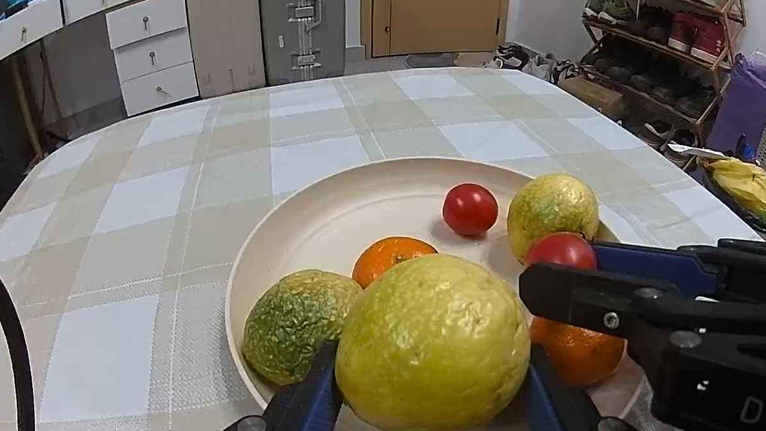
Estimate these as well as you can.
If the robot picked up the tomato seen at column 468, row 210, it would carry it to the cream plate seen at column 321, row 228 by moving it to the left in the frame.
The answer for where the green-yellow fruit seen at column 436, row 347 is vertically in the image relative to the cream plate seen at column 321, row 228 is down.
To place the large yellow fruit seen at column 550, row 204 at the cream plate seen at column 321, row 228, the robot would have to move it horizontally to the left in the image.
